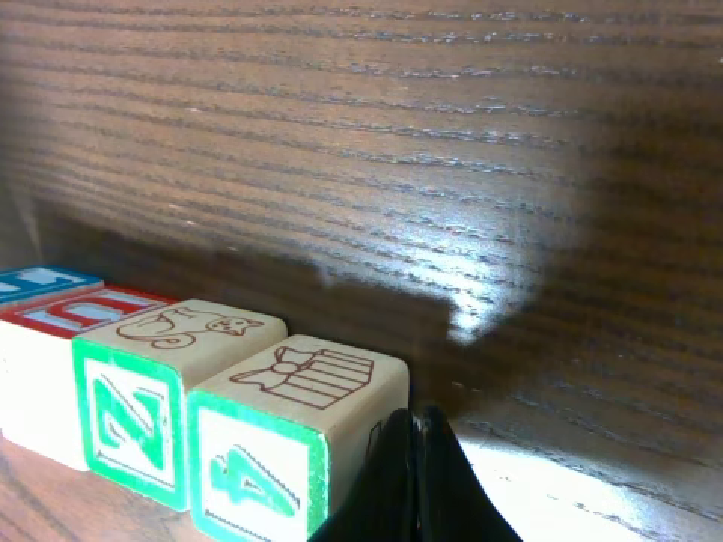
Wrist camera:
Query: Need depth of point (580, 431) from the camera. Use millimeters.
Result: 86 millimeters
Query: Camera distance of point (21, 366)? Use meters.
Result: 0.110 meters
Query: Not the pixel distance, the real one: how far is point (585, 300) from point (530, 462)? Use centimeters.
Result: 3.5 centimeters
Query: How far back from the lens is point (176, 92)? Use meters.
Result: 0.113 meters
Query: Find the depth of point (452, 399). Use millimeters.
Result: 97 millimeters
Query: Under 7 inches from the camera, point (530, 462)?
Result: Yes
